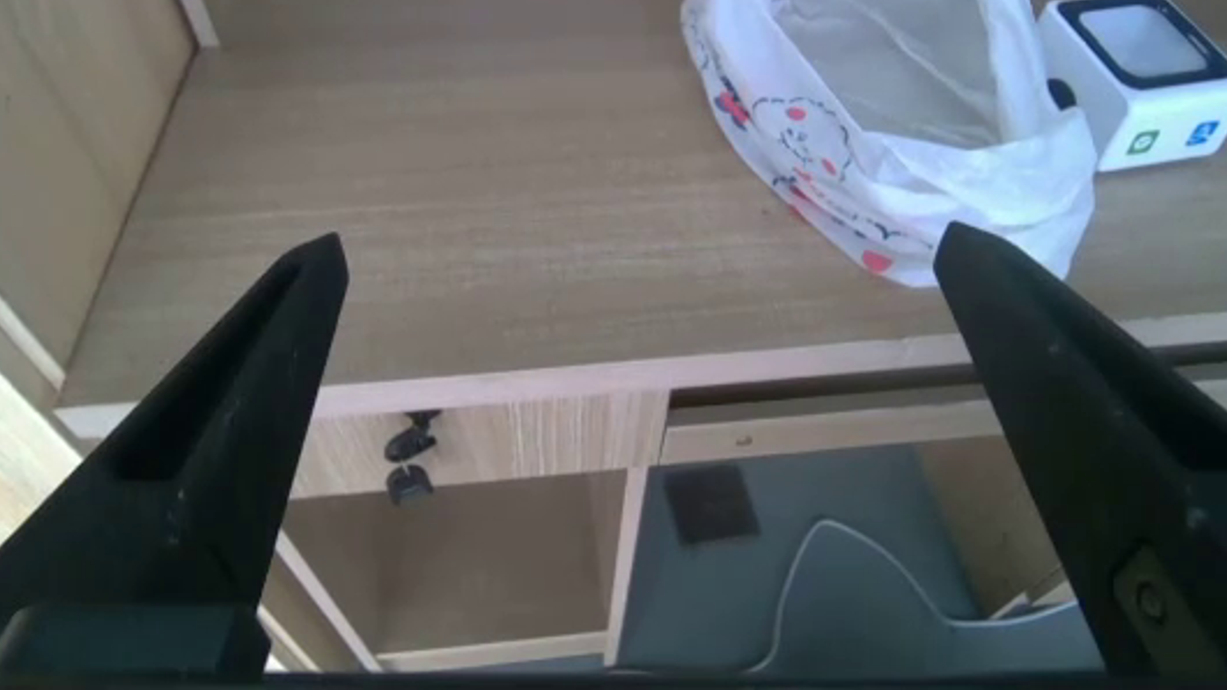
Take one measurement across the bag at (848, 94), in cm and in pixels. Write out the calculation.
True size ≈ 20.5 cm
Opposite edges: (732, 143), (1033, 17)
Apparent size = √((1033 - 732)² + (143 - 17)²) = 326 px
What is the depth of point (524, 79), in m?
0.560
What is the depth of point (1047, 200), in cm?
37.4
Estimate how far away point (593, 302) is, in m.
0.426
